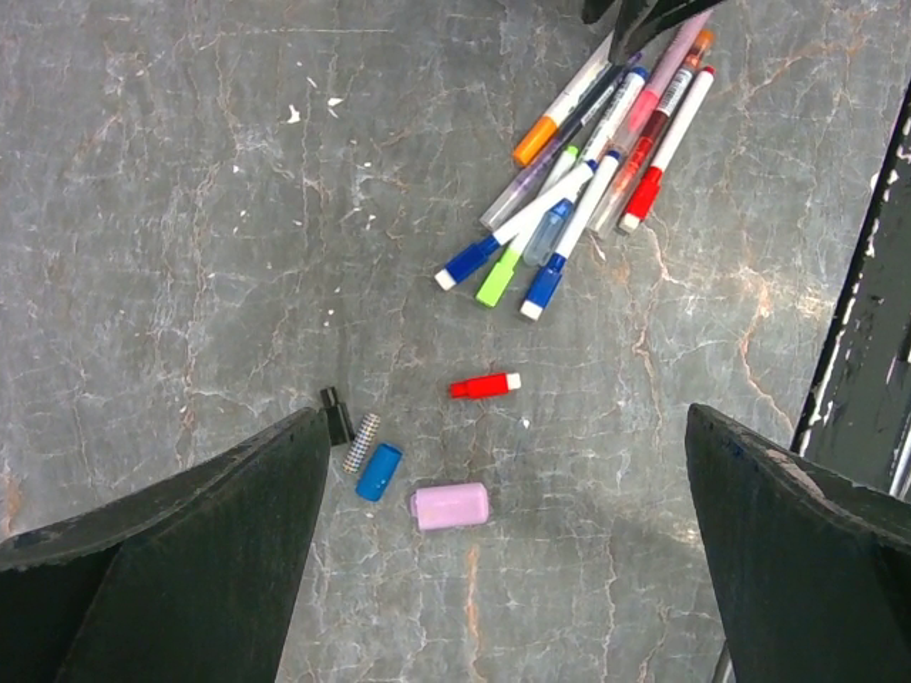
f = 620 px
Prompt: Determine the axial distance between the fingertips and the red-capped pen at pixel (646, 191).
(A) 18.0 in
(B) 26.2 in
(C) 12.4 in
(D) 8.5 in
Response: D

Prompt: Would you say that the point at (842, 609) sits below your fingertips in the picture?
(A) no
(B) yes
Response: B

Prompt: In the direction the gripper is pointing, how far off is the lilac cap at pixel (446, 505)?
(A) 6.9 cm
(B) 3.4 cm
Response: A

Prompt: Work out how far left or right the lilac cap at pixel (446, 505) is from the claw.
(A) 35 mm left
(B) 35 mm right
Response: A

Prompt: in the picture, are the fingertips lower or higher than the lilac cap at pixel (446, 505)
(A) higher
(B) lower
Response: A

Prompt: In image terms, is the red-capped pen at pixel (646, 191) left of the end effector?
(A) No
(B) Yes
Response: A

